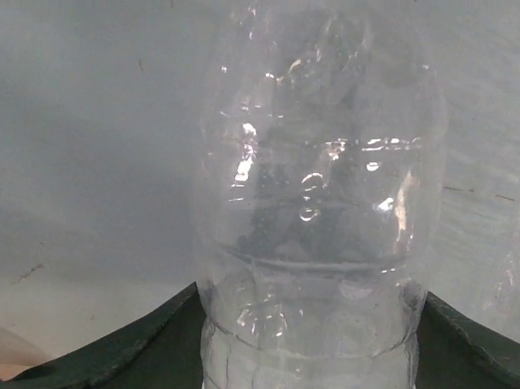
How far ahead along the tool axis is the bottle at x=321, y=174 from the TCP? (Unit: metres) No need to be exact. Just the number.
0.02
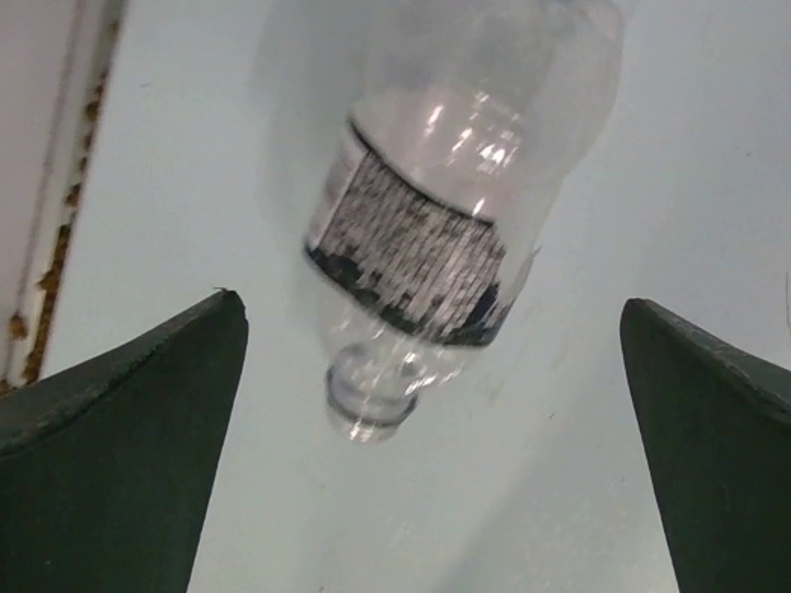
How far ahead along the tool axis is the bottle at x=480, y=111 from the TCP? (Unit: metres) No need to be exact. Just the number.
0.04
